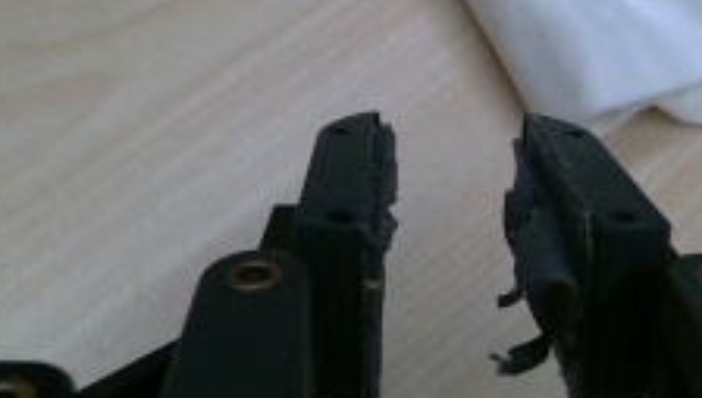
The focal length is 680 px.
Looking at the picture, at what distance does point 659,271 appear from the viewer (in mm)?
72

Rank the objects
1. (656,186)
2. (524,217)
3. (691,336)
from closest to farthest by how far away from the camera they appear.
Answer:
(691,336), (524,217), (656,186)

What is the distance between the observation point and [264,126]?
0.524 ft

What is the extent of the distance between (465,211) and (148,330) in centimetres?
7.0

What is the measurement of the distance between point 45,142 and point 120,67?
25 millimetres

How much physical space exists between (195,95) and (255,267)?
0.101m

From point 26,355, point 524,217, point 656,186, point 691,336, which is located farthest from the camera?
point 656,186

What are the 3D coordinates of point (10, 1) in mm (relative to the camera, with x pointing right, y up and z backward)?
(-86, 50, -173)

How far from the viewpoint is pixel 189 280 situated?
0.466 feet

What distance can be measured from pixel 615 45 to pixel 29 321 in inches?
5.46

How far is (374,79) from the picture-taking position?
0.551 ft

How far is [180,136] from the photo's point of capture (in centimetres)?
15.7

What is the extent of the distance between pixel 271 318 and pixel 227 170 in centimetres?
9.4

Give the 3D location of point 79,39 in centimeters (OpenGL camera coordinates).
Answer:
(-6.7, 4.0, -16.9)

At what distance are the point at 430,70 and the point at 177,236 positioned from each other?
0.074 meters

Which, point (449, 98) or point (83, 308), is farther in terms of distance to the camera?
point (449, 98)

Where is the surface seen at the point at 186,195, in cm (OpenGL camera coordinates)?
(-3.5, 0.1, -15.1)

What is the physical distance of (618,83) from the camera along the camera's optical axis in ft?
0.493

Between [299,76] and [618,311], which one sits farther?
[299,76]

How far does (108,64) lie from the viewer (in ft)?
0.545

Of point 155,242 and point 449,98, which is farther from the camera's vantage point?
point 449,98

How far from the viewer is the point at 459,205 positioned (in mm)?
153

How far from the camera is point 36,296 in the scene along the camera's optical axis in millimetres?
139
